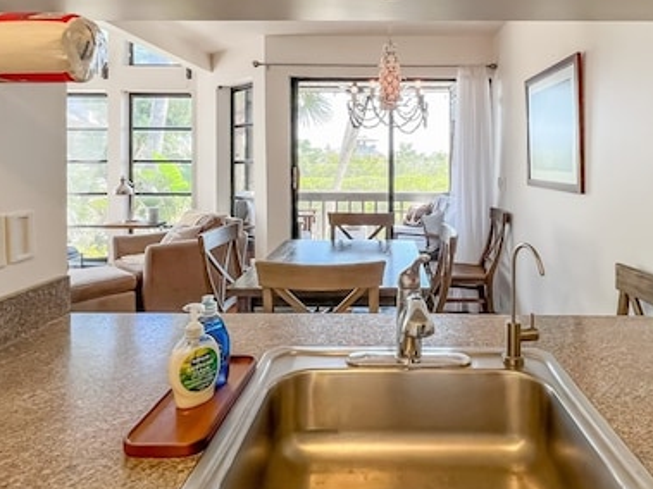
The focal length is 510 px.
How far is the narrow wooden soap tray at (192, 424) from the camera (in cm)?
76.0
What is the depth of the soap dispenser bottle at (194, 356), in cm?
82.3
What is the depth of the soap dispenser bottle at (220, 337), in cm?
92.3
